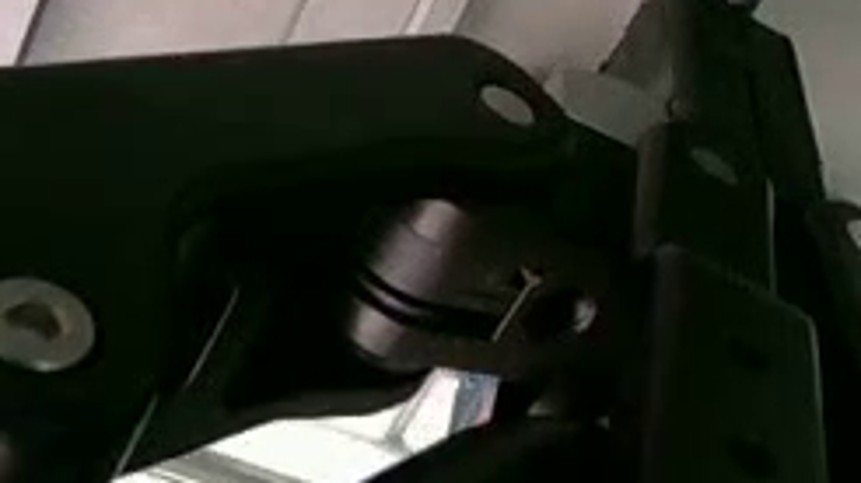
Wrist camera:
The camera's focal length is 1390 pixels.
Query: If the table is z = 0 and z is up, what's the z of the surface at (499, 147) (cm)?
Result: 8.1
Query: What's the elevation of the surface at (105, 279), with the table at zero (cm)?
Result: 10.8
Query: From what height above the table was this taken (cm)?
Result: 17.1
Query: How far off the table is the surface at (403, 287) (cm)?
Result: 8.7
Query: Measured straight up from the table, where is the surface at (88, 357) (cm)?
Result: 11.5
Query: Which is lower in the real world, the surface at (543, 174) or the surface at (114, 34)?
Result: surface at (114, 34)
